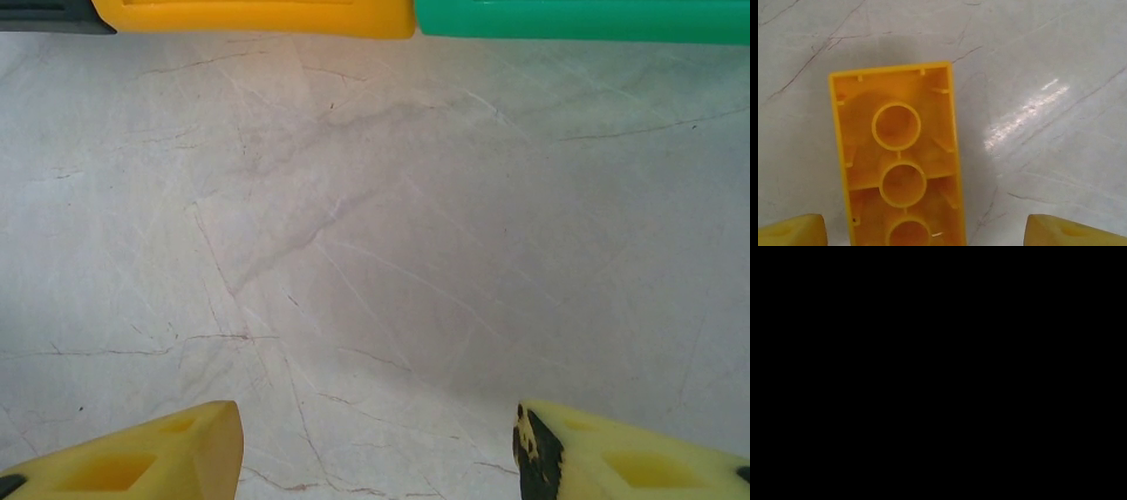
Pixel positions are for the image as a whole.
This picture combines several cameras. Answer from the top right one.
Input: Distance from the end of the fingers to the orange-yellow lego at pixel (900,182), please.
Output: 0.016 meters
